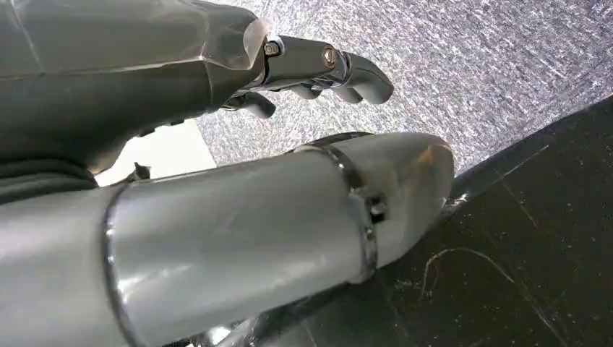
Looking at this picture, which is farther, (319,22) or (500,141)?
(319,22)

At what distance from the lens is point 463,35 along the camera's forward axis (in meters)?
0.558

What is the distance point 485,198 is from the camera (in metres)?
0.087

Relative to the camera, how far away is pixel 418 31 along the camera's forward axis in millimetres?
620

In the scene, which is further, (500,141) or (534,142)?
(500,141)

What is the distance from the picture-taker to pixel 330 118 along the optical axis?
33.22 inches

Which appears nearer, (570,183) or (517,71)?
(570,183)

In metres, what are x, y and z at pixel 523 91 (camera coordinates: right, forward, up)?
(0.347, 0.503, 0.137)

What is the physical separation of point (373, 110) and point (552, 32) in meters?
0.353

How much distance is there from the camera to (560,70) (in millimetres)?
464

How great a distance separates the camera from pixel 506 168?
0.303 ft

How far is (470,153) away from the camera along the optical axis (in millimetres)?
580

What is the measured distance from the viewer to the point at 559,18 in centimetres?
45.5

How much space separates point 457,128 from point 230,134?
3.024 feet

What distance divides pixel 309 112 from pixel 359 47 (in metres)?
0.237

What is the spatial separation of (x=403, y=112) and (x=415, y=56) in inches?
4.51

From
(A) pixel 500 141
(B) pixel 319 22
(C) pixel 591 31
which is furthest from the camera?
(B) pixel 319 22

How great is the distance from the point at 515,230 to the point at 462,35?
0.589 m

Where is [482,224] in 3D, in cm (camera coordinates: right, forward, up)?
(4.7, 8.4, -1.4)

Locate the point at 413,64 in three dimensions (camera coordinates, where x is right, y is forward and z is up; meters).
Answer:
(0.212, 0.639, 0.229)

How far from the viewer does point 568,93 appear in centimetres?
46.3

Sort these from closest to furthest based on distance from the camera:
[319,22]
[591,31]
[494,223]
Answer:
[494,223] → [591,31] → [319,22]

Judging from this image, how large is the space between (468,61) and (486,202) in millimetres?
570
